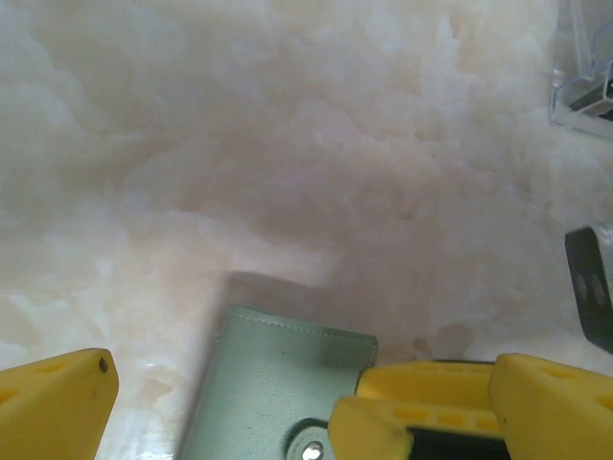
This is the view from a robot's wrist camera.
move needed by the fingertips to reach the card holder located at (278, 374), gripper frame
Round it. 0 inches to the left; 2 inches down; 2 inches forward
